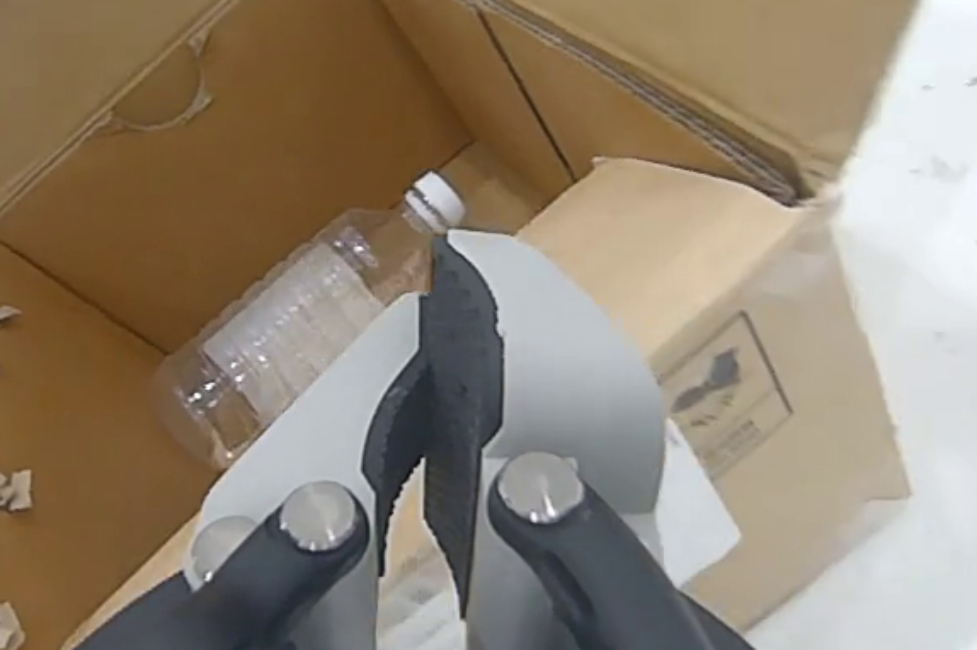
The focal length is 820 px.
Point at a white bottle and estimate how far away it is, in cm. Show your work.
Position in the image: (303, 315)
Edges: (174, 433), (448, 185)
Apparent size = sqrt((448 - 174)^2 + (433 - 185)^2) = 370 px
Real size ≈ 18.1 cm
Depth = focal length * real size / apparent size = 820 * 18.1 / 370 = 40.1 cm
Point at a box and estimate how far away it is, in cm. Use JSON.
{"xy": [137, 116], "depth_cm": 39.0}
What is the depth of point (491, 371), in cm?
9.8
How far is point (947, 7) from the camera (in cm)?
35.9
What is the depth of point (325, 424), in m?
0.10
